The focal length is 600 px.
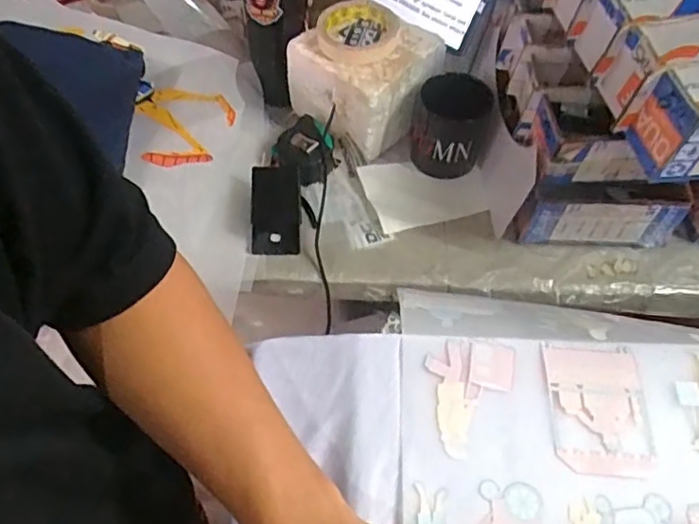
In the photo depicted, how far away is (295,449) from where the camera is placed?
35.9 cm

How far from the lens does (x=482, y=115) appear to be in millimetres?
676

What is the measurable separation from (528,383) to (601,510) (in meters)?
0.091

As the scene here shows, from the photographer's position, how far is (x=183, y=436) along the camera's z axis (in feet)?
1.122

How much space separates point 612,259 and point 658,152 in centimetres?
18.2

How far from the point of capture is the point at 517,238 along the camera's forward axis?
0.679m

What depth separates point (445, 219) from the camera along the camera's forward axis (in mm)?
702

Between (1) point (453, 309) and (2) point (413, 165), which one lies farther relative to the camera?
(2) point (413, 165)

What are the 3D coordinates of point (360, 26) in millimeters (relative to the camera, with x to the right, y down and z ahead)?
(13, -285, 715)

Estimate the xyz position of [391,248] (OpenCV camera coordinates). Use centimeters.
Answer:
(4.5, -1.6, 67.3)

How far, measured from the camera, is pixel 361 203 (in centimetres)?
69.8

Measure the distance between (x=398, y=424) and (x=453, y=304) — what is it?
5.51 inches

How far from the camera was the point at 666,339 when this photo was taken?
1.585ft

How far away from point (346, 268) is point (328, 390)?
231 mm

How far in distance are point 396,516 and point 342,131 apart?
469mm

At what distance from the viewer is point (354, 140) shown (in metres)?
0.728

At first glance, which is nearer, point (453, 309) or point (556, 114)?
point (453, 309)

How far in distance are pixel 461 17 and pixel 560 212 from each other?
0.850 feet

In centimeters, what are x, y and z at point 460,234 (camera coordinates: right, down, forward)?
(12.5, -3.3, 69.4)

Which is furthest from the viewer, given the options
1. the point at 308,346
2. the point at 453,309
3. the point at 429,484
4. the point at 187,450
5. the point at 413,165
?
the point at 413,165

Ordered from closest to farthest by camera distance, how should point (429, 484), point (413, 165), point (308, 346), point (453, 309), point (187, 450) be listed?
point (187, 450), point (429, 484), point (308, 346), point (453, 309), point (413, 165)

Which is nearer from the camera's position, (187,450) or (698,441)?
(187,450)

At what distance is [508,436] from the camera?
1.415 ft
